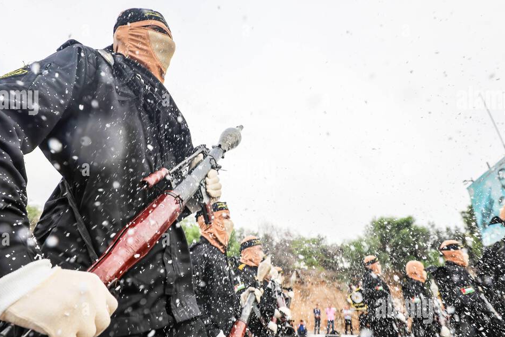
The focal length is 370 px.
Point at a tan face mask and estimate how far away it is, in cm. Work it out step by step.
Position in the image: (146, 45)
Endpoints: (117, 27), (170, 60)
Apparent size = √((170 − 117)² + (60 − 27)²) = 62 px
Real size ≈ 18.3 cm
Distance from the camera = focal length × real size ÷ apparent size = 370 × 18.3 ÷ 62 = 109.2 cm
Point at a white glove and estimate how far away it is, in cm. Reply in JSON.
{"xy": [54, 303], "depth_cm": 53.5}
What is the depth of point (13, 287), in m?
0.517
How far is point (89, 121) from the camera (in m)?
0.786
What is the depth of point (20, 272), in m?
0.524
